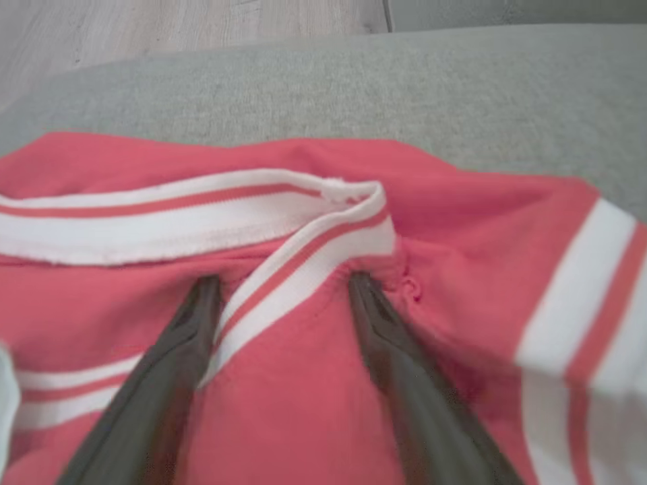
(1) Pick the nearer of point 65,34 and point 499,120.
Solution: It looks like point 499,120 is nearer.
(2) What is the true 3D distance from point 489,63 to point 305,78?
Solution: approx 75 millimetres
(3) What depth does the camera see point 559,46 at?
Solution: It's about 150 millimetres away.
(4) Range to point 305,78?
Solution: I'd estimate 146 millimetres.
